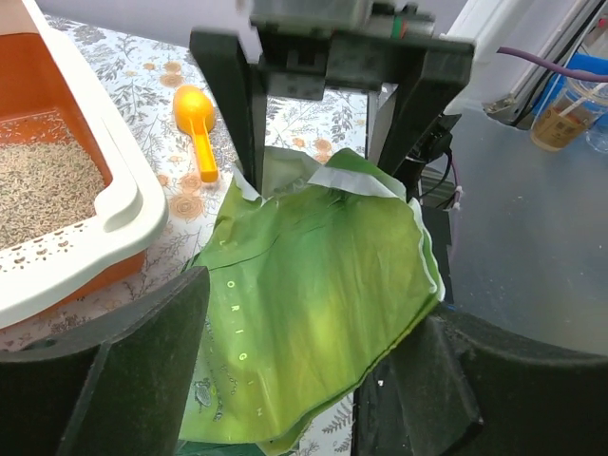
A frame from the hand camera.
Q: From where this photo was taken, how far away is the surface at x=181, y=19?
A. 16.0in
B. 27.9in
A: B
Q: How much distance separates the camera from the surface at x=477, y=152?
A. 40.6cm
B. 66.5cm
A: B
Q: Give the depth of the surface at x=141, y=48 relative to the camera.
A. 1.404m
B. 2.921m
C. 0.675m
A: C
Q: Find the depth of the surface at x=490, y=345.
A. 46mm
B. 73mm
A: B
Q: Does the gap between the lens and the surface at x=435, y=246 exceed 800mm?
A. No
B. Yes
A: A
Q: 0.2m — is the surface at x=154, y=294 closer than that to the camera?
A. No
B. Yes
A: B
